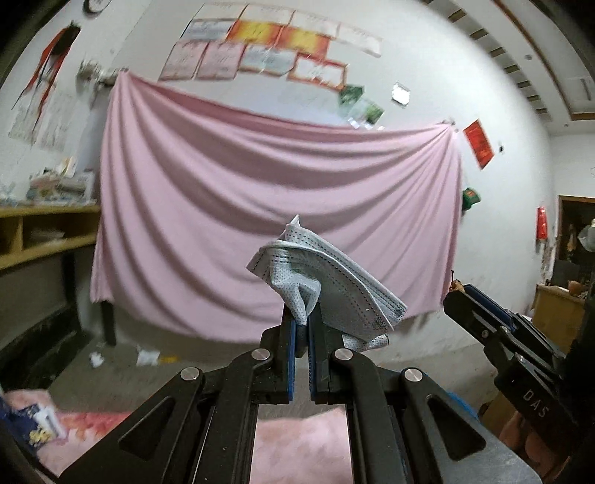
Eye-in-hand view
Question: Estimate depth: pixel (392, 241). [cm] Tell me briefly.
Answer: Pixel (392, 241) sits 102.1 cm from the camera.

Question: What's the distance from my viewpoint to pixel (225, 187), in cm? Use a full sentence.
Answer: The distance between the camera and pixel (225, 187) comes out to 83.1 cm.

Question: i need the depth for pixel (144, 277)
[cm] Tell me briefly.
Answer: The depth of pixel (144, 277) is 73.8 cm.

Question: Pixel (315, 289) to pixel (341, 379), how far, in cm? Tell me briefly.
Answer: The distance from pixel (315, 289) to pixel (341, 379) is 5.3 cm.

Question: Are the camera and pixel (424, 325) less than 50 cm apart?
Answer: Nope.

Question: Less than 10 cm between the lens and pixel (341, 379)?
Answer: Yep.

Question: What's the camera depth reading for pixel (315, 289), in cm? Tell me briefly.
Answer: Measured from the camera, pixel (315, 289) is 11.6 cm away.

